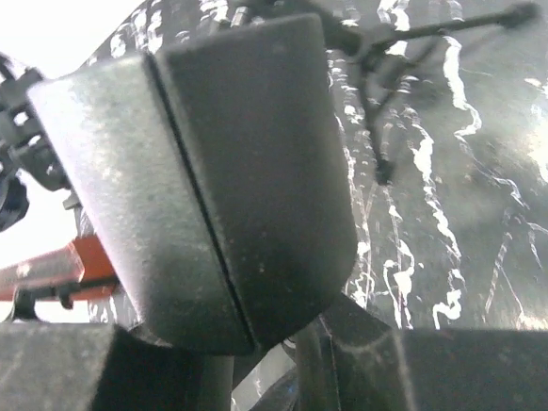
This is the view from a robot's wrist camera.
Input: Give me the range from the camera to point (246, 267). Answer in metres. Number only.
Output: 0.064
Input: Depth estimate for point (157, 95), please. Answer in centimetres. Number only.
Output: 5.1
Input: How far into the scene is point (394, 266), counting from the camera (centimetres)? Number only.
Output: 33.2
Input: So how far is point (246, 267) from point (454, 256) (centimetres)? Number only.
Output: 28.2
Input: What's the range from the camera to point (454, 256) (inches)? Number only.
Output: 11.8
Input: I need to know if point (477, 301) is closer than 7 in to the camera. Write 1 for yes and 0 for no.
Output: 0
